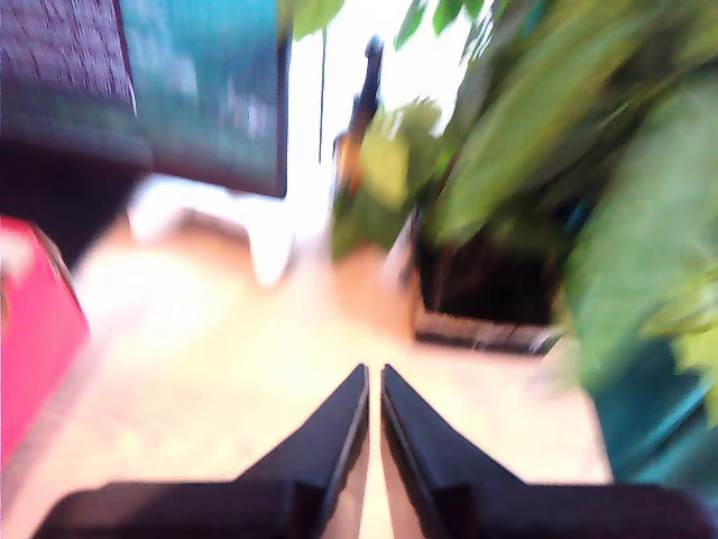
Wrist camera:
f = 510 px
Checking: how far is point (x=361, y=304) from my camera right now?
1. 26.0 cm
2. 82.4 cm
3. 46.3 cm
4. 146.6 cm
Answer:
3. 46.3 cm
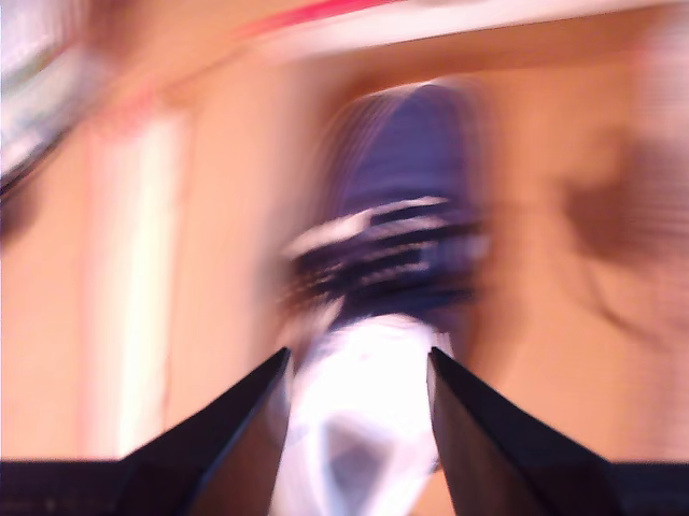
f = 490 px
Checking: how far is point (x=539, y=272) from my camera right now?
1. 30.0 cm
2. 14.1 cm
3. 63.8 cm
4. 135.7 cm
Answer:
1. 30.0 cm
